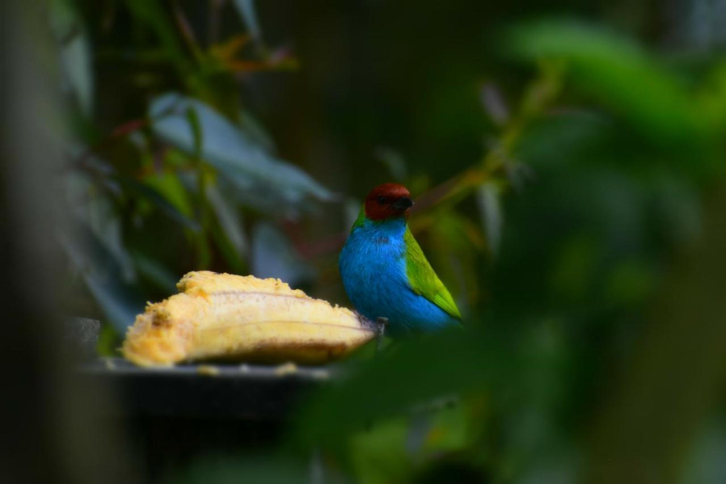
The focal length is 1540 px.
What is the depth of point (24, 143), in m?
0.49
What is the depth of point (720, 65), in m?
0.49
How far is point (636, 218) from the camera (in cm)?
48.9
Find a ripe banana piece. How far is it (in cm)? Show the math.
Pixel: (243, 323)
Endpoints: (129, 328), (373, 323)
Apparent size = sqrt((373 - 129)^2 + (328 - 323)^2) = 244 px
Physical size: about 12.5 cm
Depth = focal length * physical size / apparent size = 1540 * 12.5 / 244 = 78.9 cm
